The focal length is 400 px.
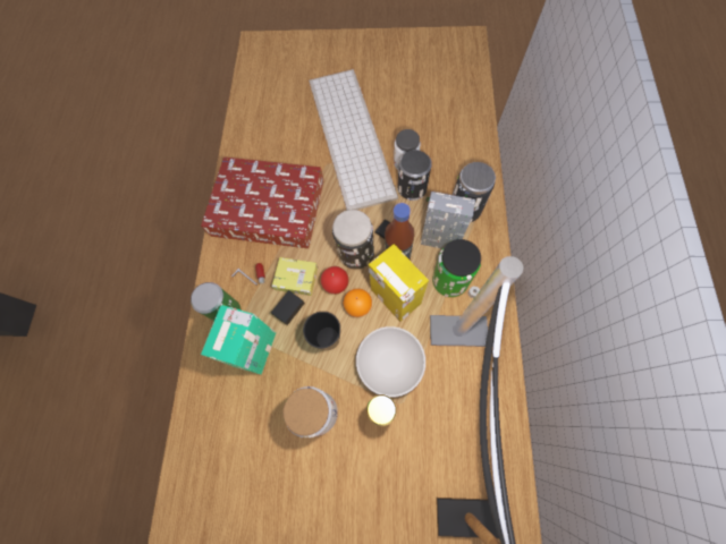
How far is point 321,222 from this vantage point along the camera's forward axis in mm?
992

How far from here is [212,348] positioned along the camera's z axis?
2.370 feet

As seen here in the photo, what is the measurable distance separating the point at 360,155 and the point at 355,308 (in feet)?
1.370

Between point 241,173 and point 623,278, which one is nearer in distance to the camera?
point 623,278

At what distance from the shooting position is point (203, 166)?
193.9 centimetres

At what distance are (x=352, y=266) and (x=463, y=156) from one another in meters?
0.420

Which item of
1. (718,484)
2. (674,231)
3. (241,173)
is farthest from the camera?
(241,173)

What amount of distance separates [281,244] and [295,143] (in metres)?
0.302

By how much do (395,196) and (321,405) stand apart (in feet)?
1.729

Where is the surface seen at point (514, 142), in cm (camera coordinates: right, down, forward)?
(52.6, -45.1, 140.1)

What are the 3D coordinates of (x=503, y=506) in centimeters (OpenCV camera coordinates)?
(18.3, 30.6, 52.7)

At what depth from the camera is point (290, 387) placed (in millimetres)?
861

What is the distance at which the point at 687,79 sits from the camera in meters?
1.982

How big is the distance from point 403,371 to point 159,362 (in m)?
1.191

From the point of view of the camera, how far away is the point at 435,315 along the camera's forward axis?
0.883m

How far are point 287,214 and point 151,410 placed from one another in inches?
43.74

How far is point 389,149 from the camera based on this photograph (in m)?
1.062

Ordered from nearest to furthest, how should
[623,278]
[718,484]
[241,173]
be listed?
1. [718,484]
2. [623,278]
3. [241,173]

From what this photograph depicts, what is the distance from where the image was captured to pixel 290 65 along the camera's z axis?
1181mm

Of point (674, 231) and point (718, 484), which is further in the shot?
point (674, 231)

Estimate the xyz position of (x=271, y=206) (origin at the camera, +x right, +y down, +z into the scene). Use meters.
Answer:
(-0.214, -0.153, 0.947)

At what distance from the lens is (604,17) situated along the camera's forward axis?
830mm

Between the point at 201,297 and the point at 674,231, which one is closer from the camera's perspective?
the point at 674,231
